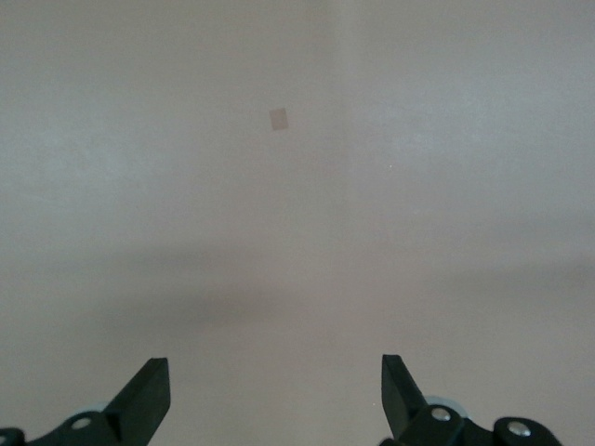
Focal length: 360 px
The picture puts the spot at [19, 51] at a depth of 20.4in.
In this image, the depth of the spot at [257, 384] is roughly 22.8in.
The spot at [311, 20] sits 19.8in from the camera.
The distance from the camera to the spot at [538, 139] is 20.4in.
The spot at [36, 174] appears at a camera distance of 21.3in.
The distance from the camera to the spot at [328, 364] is 22.5in.
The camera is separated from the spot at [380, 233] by 21.4in.
